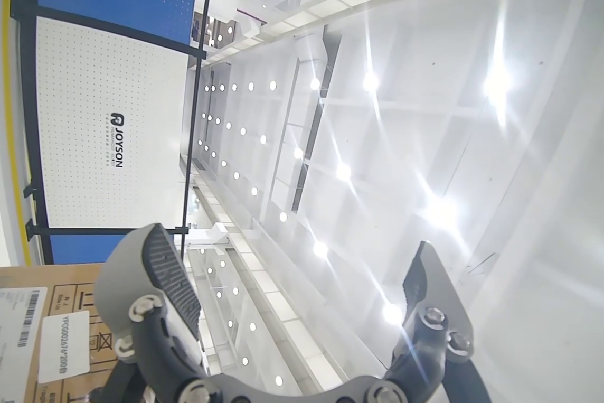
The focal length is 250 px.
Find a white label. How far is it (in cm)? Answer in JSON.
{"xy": [65, 346], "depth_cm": 16.9}
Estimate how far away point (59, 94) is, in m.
1.60
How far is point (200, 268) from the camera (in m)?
9.09
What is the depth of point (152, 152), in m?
2.02
